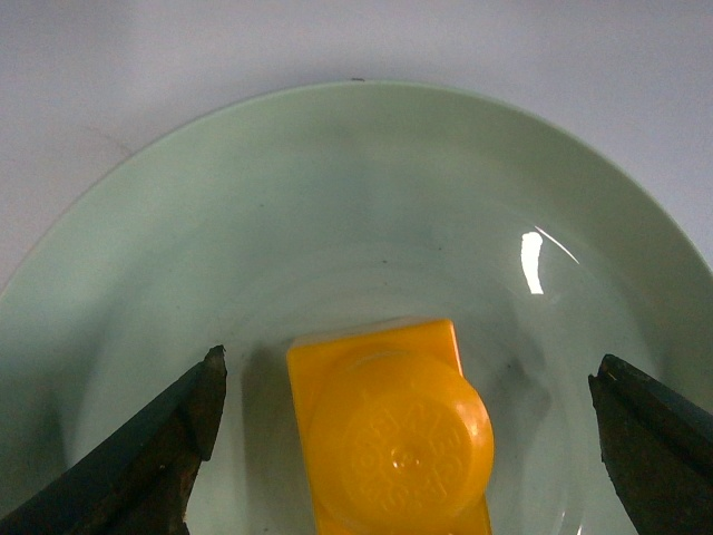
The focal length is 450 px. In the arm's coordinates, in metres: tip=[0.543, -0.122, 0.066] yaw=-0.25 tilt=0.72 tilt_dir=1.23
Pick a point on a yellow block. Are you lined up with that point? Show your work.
Yellow block: pixel (391, 429)
Spot straight below the gripper: (408, 378)
Gap right in the image ≈ -0.006 m
Gap up in the image ≈ -0.008 m
Image right, in the arm's axes = (cos(yaw), sin(yaw)) = (cos(-0.25), sin(-0.25)) = (0.969, -0.247)
Image up, in the arm's axes = (-sin(yaw), cos(yaw)) = (0.247, 0.969)
Move = gap right × image right + gap up × image up = -0.006 × (0.969, -0.247) + (-0.008) × (0.247, 0.969) = (-0.008, -0.006) m
New position = tip + move = (0.543, -0.122) + (-0.008, -0.006) = (0.535, -0.128) m
Length of the move = √((-0.008)² + (-0.006)²) = 0.010 m
Lined up (within 0.02 m)? 0.010 < 0.02, so yes
